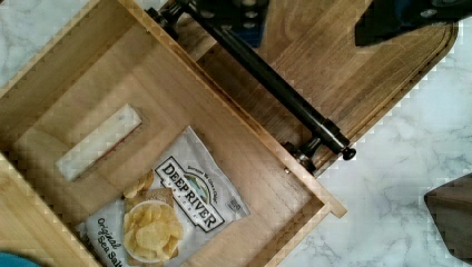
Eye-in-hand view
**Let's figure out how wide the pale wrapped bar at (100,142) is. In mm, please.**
~31 mm.

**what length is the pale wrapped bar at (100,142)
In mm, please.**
~116 mm.

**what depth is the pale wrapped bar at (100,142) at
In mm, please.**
~414 mm.

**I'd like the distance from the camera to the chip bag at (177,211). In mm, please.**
~397 mm.

